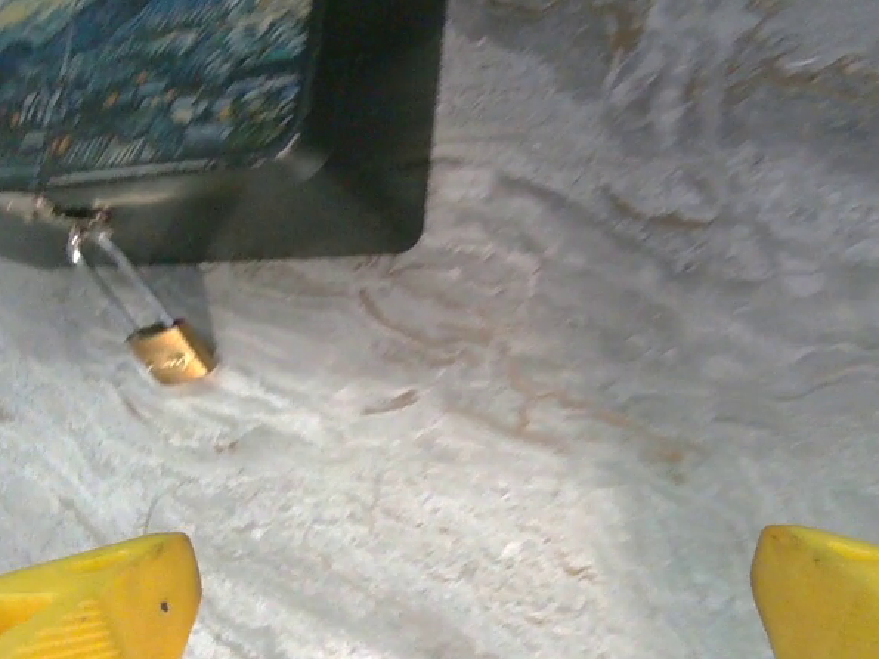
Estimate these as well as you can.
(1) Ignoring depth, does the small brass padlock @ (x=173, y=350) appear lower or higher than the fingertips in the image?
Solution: The small brass padlock @ (x=173, y=350) is higher in the image.
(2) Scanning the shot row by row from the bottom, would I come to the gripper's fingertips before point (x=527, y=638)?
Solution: No.
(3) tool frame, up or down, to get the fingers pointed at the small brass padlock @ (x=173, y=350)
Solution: It's down in the gripper's frame.
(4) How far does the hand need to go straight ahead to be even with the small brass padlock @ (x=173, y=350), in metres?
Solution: That'd be 0.148 metres.
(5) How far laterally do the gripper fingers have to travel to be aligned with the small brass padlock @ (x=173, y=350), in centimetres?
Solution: That's 12.6 centimetres to the left.
